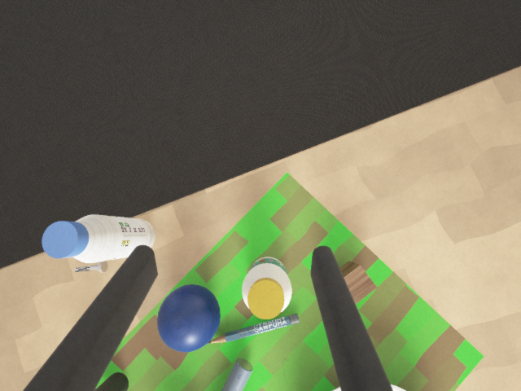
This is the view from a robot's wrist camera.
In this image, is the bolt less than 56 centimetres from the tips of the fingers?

Yes.

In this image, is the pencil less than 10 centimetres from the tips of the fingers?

No.

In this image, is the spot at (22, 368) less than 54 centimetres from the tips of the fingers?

Yes.

